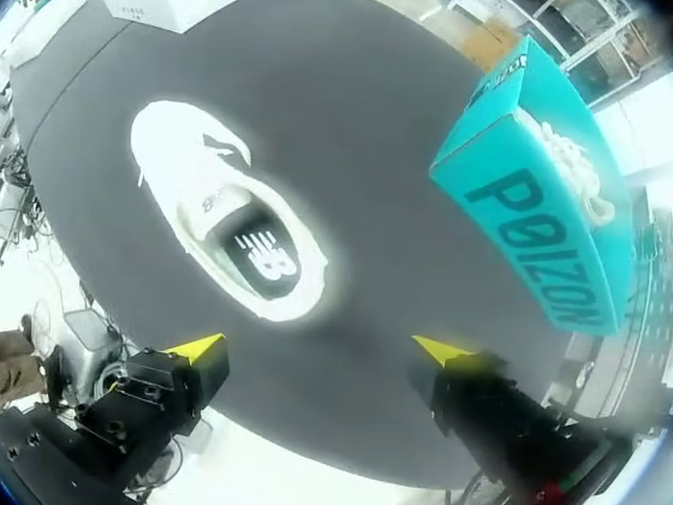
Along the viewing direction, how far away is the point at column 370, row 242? 11.0 inches
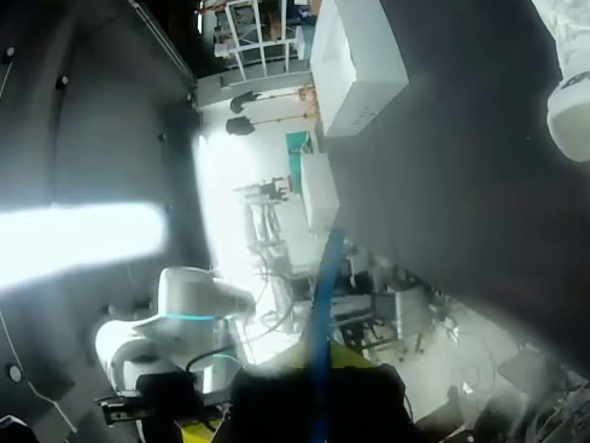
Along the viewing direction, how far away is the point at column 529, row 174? 6.8 inches
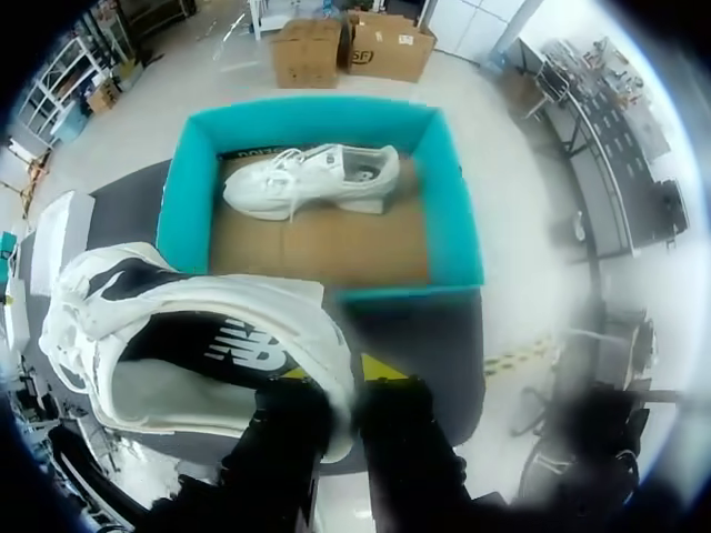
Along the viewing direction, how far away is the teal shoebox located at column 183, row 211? 10.8 inches
